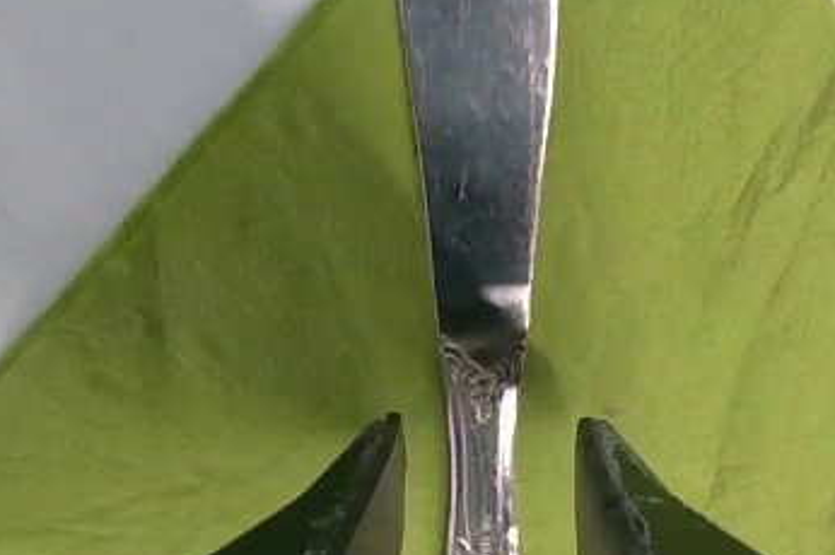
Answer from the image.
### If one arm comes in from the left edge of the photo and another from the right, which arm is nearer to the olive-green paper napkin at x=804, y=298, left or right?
Right

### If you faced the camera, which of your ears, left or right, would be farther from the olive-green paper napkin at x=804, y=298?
Right

